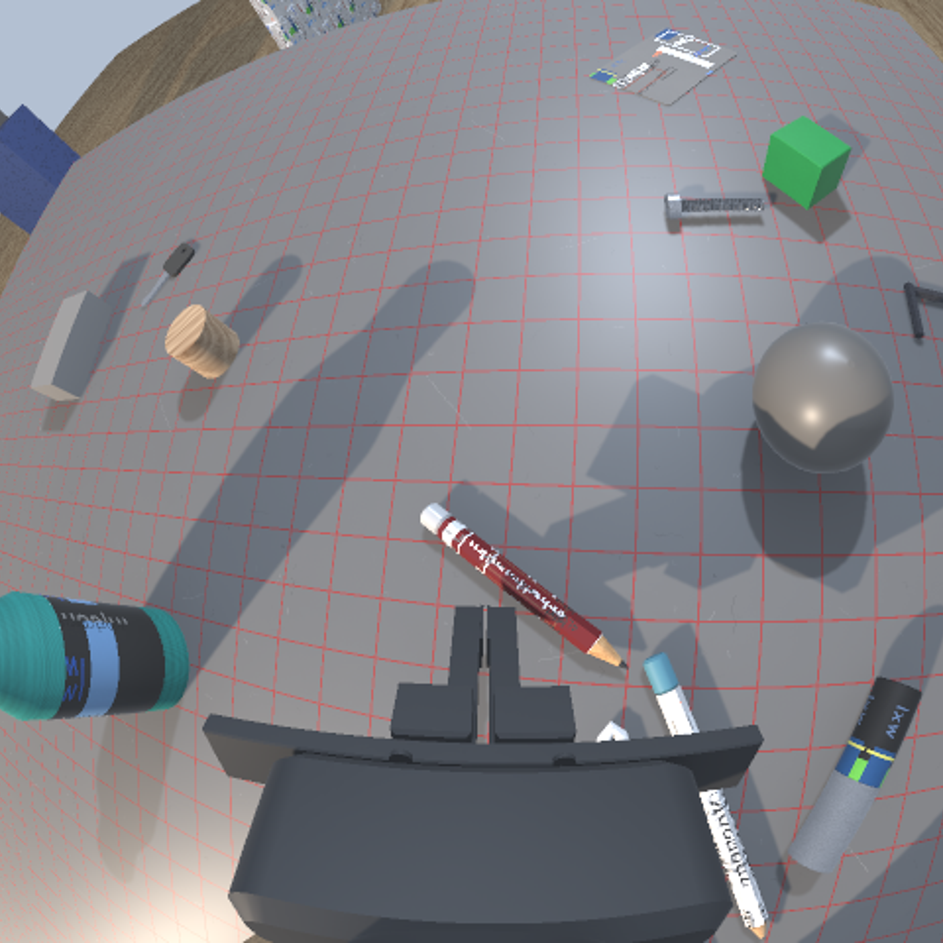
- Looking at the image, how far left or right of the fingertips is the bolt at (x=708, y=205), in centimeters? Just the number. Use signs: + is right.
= 9.2
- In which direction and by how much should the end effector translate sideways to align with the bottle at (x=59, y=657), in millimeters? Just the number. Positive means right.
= -148
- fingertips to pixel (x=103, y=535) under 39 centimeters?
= yes
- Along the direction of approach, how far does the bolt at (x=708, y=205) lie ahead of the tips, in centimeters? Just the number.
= 8.7
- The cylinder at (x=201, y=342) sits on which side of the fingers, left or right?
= left
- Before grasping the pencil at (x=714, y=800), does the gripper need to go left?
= no
